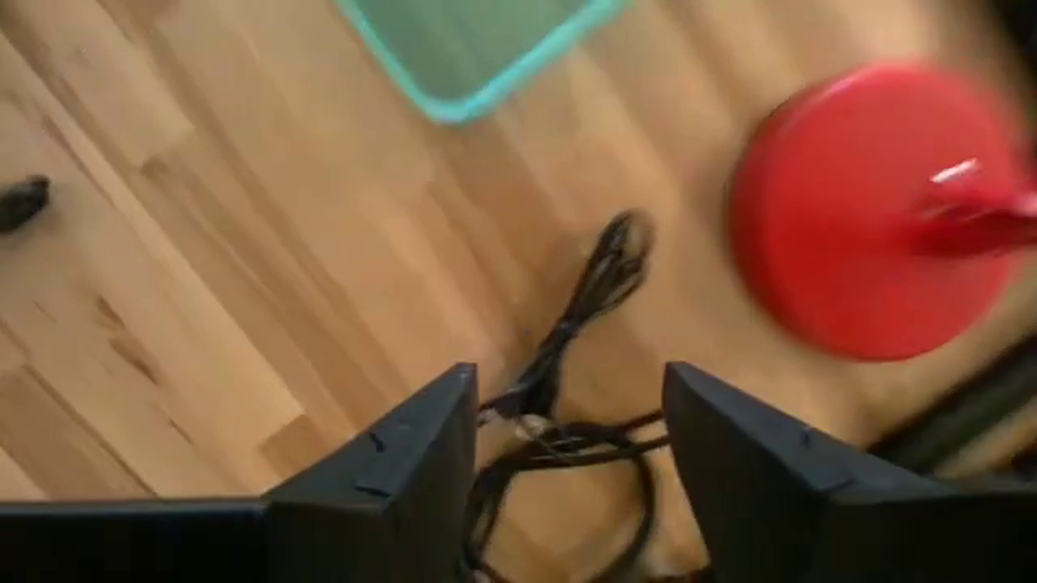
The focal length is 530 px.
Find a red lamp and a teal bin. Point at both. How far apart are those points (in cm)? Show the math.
Red lamp: pixel (883, 195), depth ≈ 25.2 cm
Teal bin: pixel (459, 49), depth ≈ 26.1 cm
Difference across the image ≈ 22.0 cm
Depth difference = 26.1 - 25.2 = 0.9 cm
Total distance = √(difference across the image² + depth difference²) = √(22.0² + 0.9²) = 22.0 cm
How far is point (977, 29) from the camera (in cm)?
27.5
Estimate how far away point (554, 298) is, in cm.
27.9
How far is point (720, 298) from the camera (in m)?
0.284
